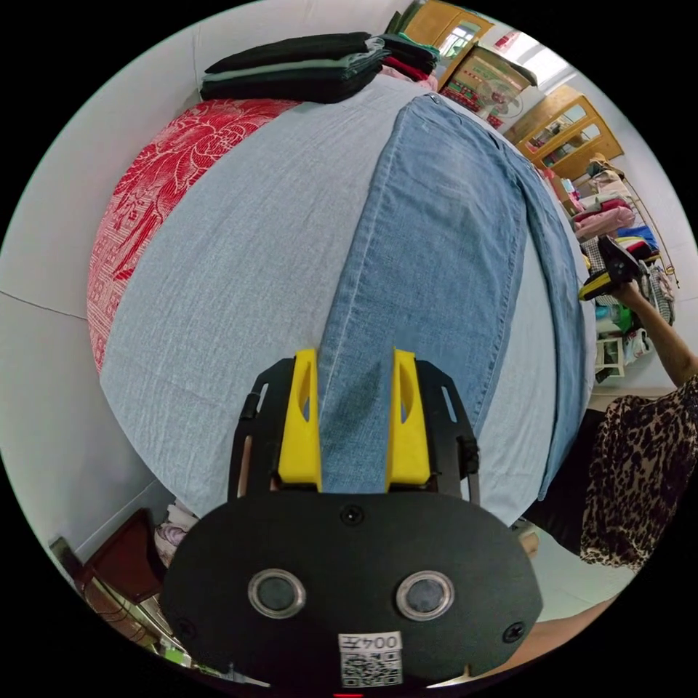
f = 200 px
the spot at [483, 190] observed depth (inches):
9
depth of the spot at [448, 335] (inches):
8
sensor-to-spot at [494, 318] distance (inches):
9
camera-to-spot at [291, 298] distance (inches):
7
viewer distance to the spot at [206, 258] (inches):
6
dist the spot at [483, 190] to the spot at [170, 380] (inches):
20
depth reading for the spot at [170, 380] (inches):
5
